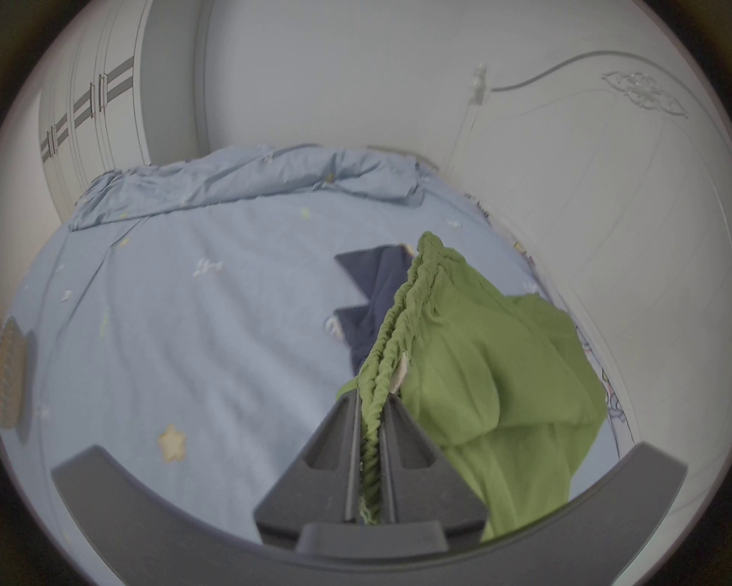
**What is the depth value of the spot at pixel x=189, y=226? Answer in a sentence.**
Looking through the camera, the spot at pixel x=189, y=226 is about 30.6 cm away.

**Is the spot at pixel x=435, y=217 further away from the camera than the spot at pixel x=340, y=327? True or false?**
true

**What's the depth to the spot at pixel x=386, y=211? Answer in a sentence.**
The camera's distance to the spot at pixel x=386, y=211 comes out to 45.2 cm.

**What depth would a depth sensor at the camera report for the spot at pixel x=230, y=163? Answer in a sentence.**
The depth at the spot at pixel x=230, y=163 is 40.9 cm.

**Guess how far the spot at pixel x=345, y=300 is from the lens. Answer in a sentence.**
From the viewpoint of this photo, the spot at pixel x=345, y=300 is 25.5 cm away.

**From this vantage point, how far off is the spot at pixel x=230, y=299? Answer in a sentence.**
The distance from the camera to the spot at pixel x=230, y=299 is 22.3 cm.

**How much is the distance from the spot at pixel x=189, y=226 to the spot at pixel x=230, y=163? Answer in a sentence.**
The Euclidean distance from the spot at pixel x=189, y=226 to the spot at pixel x=230, y=163 measures 23.6 cm.

